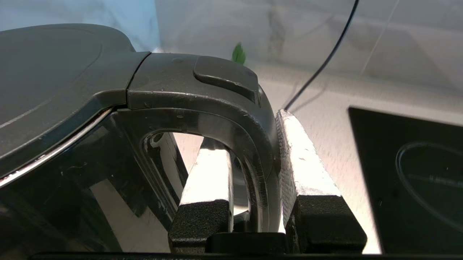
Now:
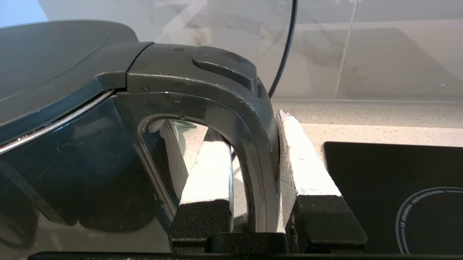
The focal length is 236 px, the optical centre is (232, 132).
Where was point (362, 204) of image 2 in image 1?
[375, 146]
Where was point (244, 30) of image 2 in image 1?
[308, 12]
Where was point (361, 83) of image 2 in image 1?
[382, 67]
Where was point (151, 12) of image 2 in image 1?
out of view
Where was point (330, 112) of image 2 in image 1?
[354, 86]
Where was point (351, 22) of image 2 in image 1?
[388, 20]
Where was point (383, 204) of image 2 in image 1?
[388, 148]
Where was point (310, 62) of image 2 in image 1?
[350, 45]
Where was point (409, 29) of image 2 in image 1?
[426, 32]
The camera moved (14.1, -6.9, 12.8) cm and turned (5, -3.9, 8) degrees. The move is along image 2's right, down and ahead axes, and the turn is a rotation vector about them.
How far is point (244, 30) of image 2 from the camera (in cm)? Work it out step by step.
In image 1: (308, 12)
Lens distortion: small
Without the rotation = (308, 12) rotated by (-5, 3.9, -8) degrees = (307, 24)
Disparity in x = 307 − 244 = 63 px
Pixels from centre = 307 − 232 = 75 px
Depth = (focal length × move right − pixels from centre × move ahead) ÷ disparity = (236 × 14.1 − 75 × 12.8) ÷ 63 = (3327.6 − 960) ÷ 63 = 2367.6 ÷ 63 = 37.6 cm
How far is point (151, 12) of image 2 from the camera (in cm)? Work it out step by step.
In image 1: out of view, so can't triangulate
Depth ≈ 37.9 cm
